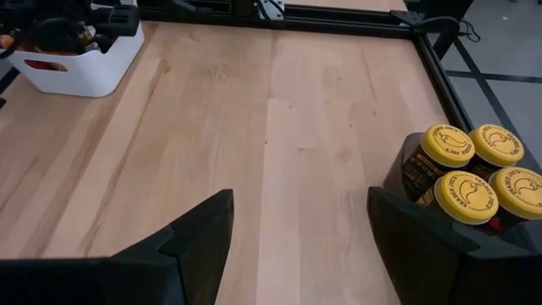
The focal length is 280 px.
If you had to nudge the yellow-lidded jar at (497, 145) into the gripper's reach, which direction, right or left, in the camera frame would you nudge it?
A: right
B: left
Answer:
B: left
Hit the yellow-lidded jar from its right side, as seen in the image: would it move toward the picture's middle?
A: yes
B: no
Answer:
A: yes
